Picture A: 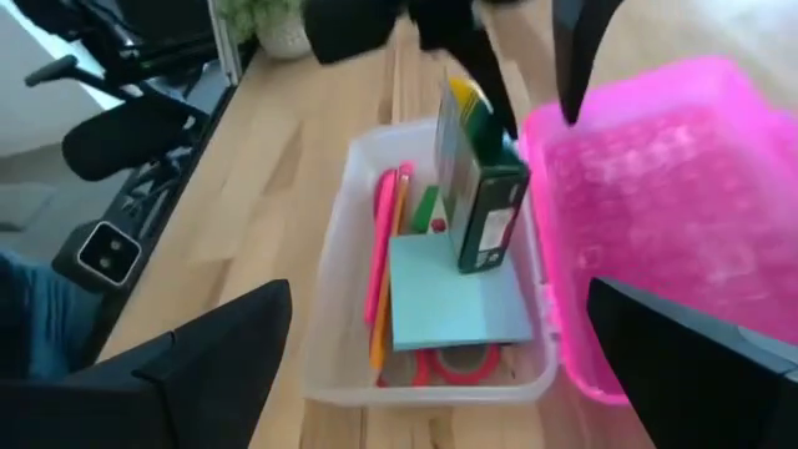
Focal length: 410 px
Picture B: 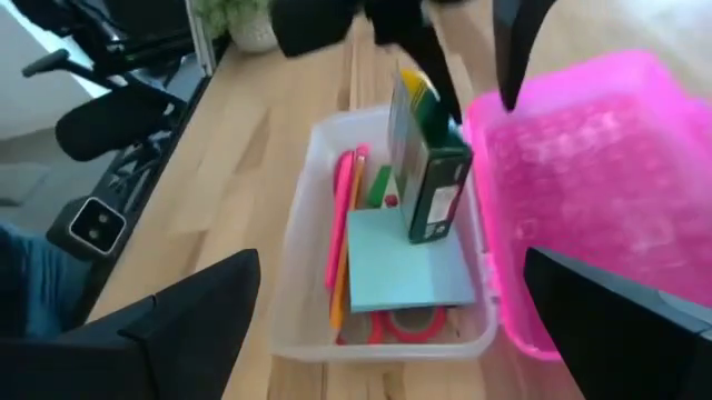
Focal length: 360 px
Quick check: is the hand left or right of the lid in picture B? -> Left.
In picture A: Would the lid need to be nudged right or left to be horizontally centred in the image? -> Left.
